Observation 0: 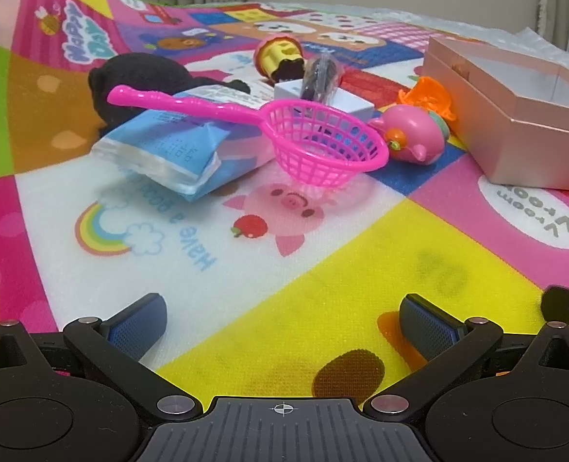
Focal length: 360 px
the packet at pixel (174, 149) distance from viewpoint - 7 inches.
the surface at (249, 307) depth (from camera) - 6 inches.
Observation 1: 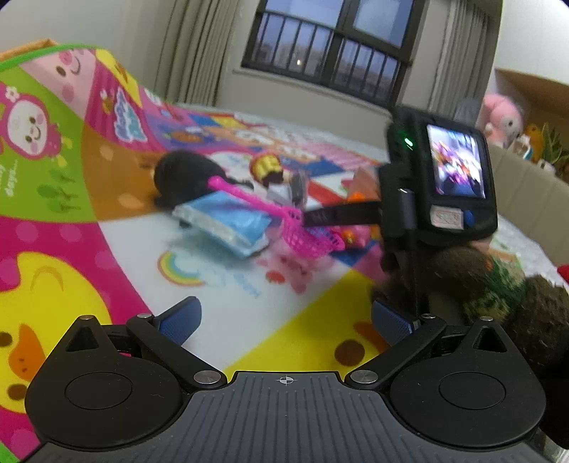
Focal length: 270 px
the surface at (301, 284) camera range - 10 inches.
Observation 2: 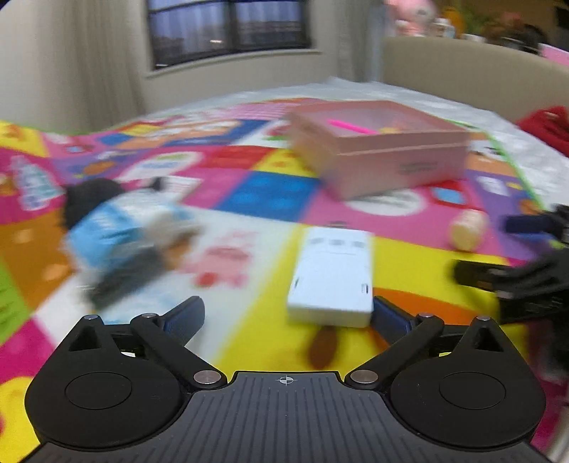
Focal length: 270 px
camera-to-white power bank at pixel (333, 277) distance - 6 inches.
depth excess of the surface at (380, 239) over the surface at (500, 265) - 3 inches.
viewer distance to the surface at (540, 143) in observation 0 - 8 inches.
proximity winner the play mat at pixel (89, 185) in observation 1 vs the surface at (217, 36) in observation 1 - The play mat at pixel (89, 185) in observation 1.
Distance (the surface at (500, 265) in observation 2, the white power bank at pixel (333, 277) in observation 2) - 4 inches.
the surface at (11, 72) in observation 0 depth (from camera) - 10 inches.
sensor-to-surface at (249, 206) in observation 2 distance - 11 inches.
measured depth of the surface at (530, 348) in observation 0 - 3 inches.
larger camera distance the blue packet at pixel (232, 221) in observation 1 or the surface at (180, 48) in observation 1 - The surface at (180, 48) in observation 1.
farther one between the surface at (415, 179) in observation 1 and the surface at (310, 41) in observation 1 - The surface at (310, 41) in observation 1.
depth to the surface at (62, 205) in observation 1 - 8 inches.
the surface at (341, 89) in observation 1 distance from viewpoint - 77 inches.
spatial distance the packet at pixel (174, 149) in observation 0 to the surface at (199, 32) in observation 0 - 19 inches.
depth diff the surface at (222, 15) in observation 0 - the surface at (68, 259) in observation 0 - 18 inches.
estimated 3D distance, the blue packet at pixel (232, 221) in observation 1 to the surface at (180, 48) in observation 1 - 77 inches.
